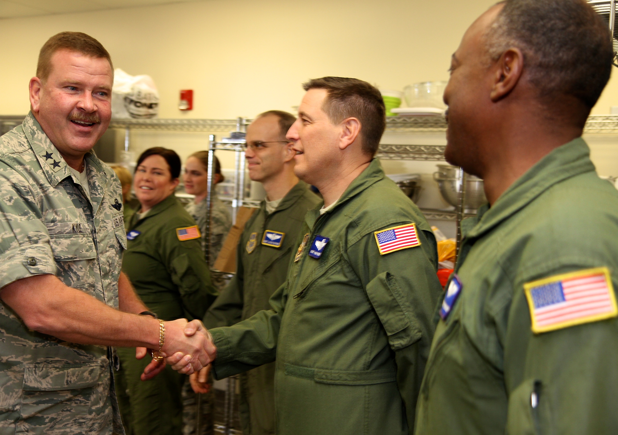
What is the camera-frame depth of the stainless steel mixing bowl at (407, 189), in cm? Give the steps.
Opposite edges: (398, 186), (420, 186)
Actual size across the line of sight ≈ 15.8 cm
Size in pixels = 420 − 398 = 22 px
Focal length ≈ 490 px
Depth = focal length × actual size ÷ size in pixels = 490 × 15.8 ÷ 22 = 351.9 cm
